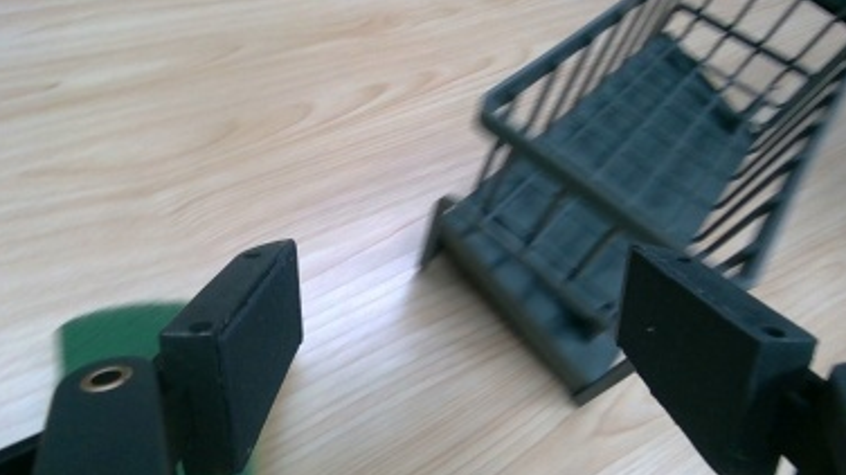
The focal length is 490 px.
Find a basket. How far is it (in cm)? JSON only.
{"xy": [658, 124], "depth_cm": 27.4}
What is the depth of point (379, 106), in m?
0.291
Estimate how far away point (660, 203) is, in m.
0.243
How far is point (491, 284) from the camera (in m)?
0.204
